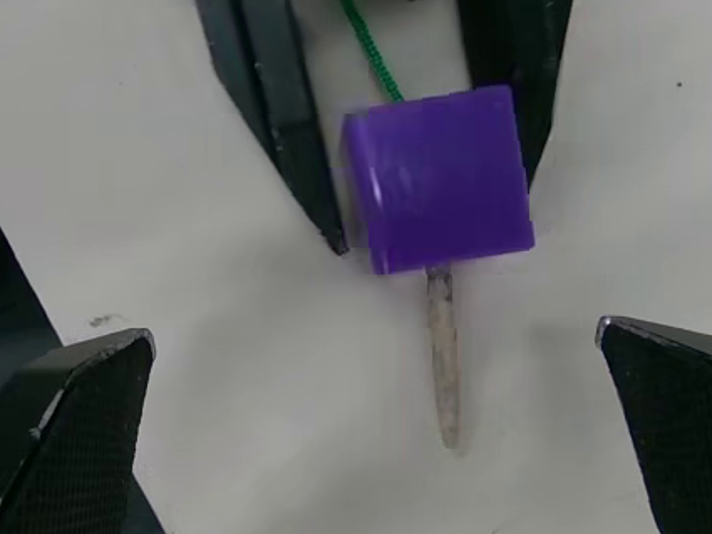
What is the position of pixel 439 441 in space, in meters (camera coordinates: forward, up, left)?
(0.133, -0.036, -0.017)

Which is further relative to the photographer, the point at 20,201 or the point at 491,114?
the point at 20,201

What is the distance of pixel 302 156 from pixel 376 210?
0.018 m

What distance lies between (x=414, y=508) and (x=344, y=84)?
3.50 inches

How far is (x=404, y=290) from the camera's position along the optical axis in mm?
134

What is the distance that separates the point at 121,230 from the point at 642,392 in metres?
0.101

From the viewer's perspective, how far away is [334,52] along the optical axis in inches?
5.46

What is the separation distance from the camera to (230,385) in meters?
0.132

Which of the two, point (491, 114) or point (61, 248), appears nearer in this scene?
point (491, 114)

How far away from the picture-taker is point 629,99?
13.9 centimetres

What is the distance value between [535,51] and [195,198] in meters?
0.071

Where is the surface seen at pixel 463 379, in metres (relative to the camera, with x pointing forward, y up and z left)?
(0.134, -0.023, -0.022)

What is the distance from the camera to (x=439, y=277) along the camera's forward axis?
0.134m

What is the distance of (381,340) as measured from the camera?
13.4cm

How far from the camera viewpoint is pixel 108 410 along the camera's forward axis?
0.081 metres

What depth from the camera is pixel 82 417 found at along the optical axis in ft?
0.236

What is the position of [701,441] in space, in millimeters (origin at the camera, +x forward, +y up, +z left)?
(78, -21, -41)

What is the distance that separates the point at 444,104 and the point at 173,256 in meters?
0.063

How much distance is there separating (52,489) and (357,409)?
0.250 feet

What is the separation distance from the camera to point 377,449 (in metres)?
0.133
